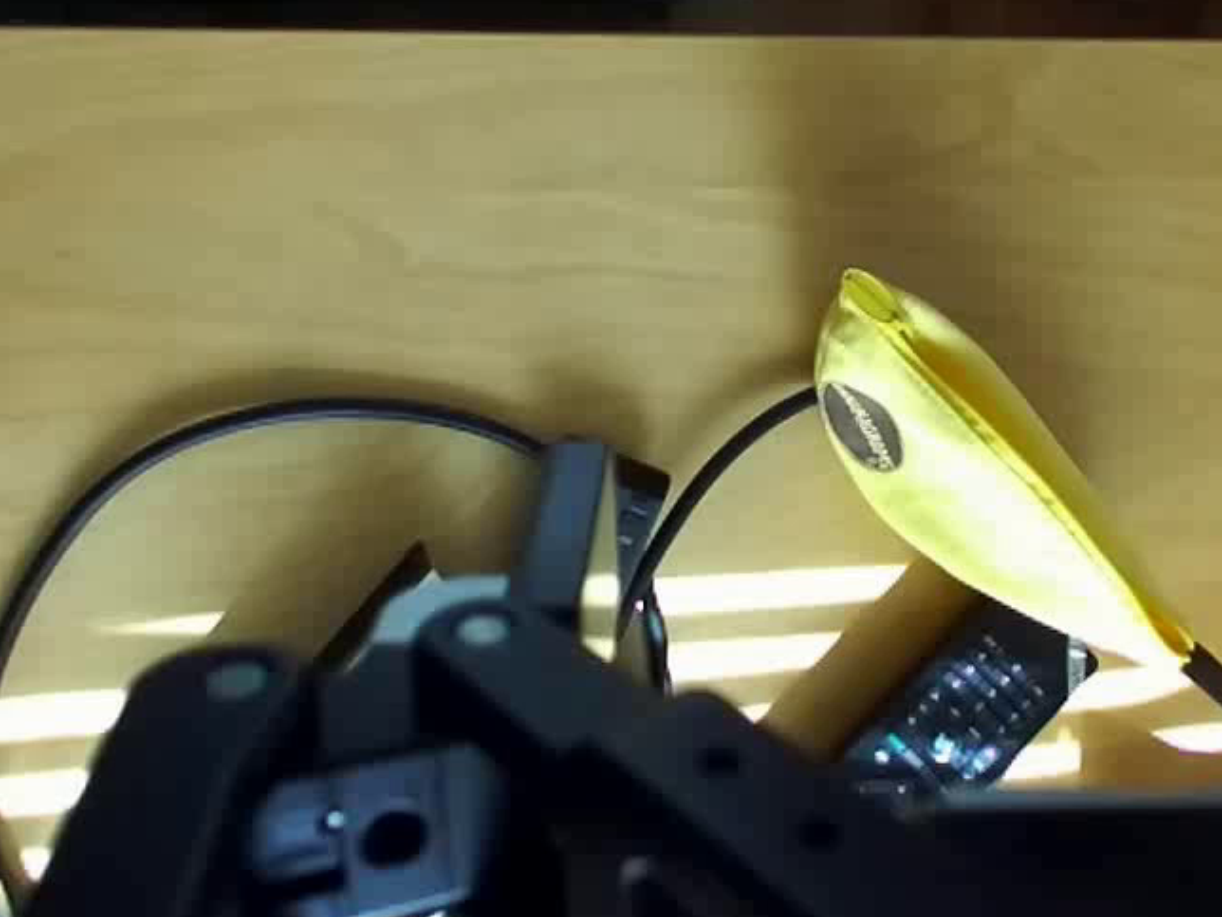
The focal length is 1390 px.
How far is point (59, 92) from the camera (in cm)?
49.8
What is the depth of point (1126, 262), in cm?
61.1
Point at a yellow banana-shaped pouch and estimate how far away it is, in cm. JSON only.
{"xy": [962, 471], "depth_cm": 54.1}
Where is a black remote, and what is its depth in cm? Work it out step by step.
Pixel: (997, 680)
Endpoints: (919, 671), (1015, 757)
Size in pixels = √((1015 - 919)² + (757 - 671)²) = 129 px
Actual size ≈ 5.7 cm
Distance = focal length · actual size / size in pixels = 1390 · 5.7 / 129 = 61.4 cm
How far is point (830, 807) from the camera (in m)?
0.087
